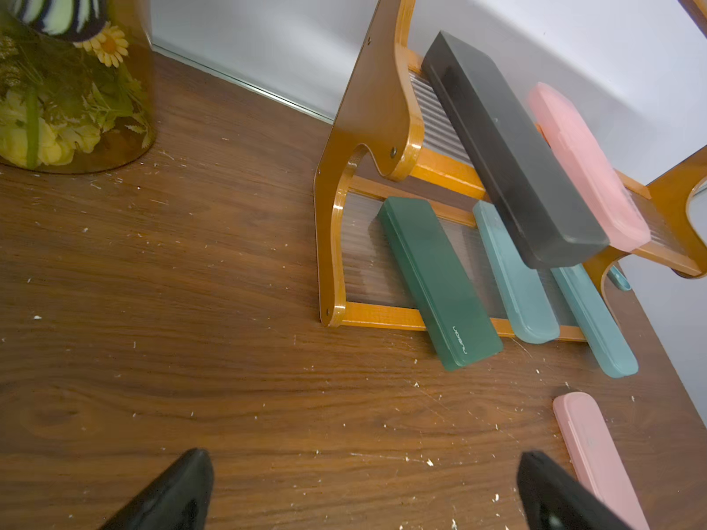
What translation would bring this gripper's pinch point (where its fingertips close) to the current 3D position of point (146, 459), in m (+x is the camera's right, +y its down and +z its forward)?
(-0.139, 0.060, 0.101)

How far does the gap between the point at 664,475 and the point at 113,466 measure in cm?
65.7

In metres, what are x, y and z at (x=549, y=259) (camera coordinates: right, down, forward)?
(0.124, -0.003, 0.178)

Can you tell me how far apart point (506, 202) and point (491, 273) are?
0.246 meters

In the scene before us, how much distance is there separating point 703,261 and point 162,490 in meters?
0.600

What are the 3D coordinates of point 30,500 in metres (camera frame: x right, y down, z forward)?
(-0.177, 0.121, 0.167)

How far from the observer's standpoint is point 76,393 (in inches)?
7.78

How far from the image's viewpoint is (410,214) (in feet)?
1.155

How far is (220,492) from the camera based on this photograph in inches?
7.74

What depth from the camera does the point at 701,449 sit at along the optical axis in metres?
0.454

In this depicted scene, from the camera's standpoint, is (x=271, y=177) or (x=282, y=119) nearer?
(x=271, y=177)

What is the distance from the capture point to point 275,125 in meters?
0.407

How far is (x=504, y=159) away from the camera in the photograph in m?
0.197

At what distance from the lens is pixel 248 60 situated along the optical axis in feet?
1.382

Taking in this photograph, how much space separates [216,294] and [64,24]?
0.588ft

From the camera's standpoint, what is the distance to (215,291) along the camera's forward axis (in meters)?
0.265

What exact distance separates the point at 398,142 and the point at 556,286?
434mm

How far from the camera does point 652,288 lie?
65.8 centimetres

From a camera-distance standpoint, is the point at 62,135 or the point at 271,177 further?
the point at 271,177

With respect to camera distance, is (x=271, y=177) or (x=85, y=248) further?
(x=271, y=177)

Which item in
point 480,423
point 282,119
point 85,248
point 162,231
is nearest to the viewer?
point 85,248

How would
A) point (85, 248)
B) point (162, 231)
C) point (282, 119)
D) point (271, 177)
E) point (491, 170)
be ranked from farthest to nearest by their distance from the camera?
point (282, 119) > point (271, 177) > point (162, 231) > point (85, 248) > point (491, 170)

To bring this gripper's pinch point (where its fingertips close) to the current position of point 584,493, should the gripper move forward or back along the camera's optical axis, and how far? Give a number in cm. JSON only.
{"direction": "back", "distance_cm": 2.3}

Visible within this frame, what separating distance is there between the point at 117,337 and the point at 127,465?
0.264 ft

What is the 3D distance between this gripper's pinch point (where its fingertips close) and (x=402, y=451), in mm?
196

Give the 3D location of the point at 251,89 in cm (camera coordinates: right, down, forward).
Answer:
(-13.4, -21.6, 42.4)

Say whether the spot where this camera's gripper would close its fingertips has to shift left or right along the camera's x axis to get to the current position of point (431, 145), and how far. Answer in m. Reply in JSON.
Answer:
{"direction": "right", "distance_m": 0.048}
